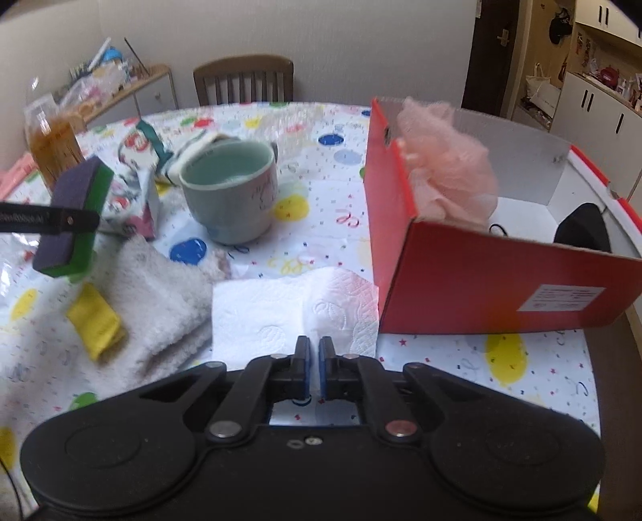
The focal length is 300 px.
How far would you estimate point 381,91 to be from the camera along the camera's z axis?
41.90 inches

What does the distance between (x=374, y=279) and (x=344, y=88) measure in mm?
1139

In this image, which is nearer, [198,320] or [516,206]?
[198,320]

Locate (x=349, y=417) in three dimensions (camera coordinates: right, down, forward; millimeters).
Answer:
(22, 92, 175)

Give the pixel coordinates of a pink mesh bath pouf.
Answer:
(445, 176)

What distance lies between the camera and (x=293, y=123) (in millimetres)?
466

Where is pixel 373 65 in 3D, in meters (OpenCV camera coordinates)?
(0.234, -0.844, 0.982)

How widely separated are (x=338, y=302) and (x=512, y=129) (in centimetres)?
30.2

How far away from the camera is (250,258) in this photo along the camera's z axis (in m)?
0.266

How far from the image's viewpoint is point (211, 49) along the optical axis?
3.057 feet

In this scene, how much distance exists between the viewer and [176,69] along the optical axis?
0.986 m

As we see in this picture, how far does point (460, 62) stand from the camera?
0.902m

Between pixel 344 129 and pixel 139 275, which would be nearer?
pixel 139 275

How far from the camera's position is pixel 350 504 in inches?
1.44

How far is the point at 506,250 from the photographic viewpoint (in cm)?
13.4

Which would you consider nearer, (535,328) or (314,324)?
(314,324)

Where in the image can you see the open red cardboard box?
(482, 281)

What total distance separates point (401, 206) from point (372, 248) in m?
0.108

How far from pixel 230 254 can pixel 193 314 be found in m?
0.085

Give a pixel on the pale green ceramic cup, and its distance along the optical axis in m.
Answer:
(229,192), 0.220 m

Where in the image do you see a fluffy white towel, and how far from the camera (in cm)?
(153,289), 22.6 cm
